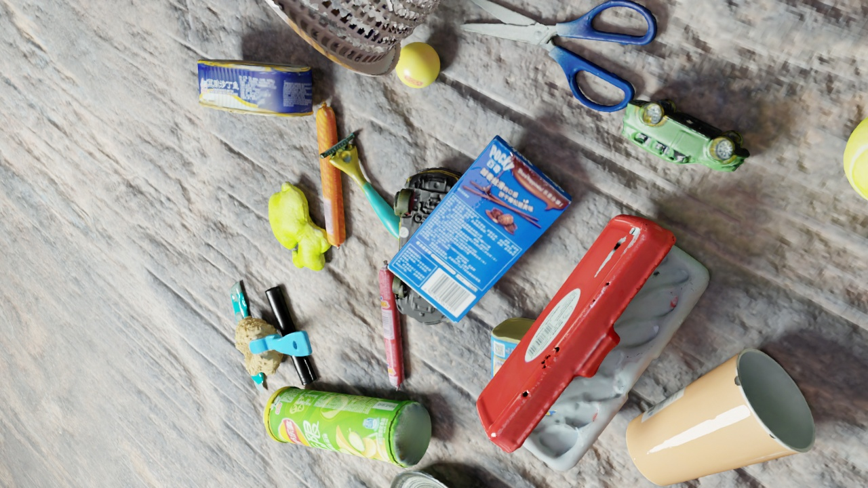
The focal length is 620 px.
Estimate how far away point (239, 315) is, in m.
0.847
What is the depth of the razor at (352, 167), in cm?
64.1
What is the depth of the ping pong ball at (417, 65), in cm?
55.9
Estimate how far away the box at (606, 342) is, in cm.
48.2
